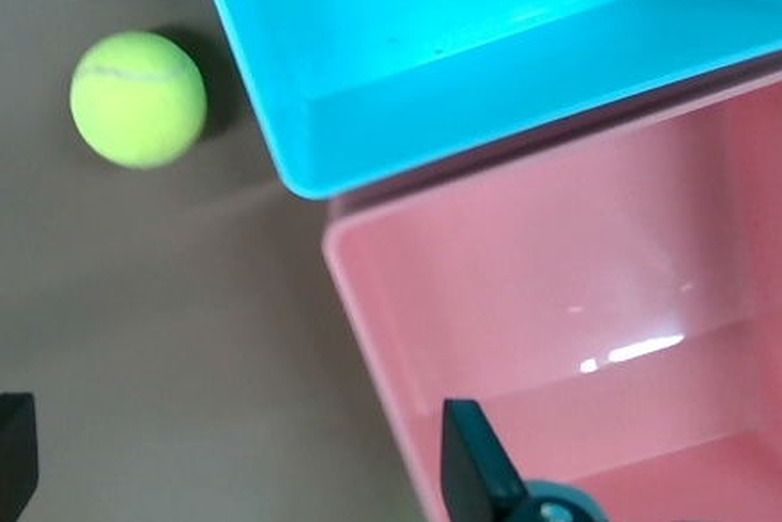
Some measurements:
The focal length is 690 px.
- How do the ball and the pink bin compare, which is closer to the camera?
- the ball
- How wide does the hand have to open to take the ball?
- 66 millimeters
